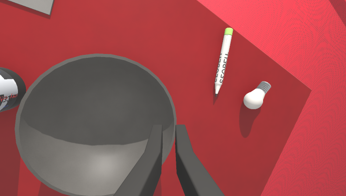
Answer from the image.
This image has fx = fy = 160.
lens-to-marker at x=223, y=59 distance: 23.6cm
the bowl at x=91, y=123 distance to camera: 19.9cm
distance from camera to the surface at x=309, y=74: 115.7cm
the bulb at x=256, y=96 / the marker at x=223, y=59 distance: 7.7cm
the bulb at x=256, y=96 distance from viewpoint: 24.5cm
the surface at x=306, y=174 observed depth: 129.0cm
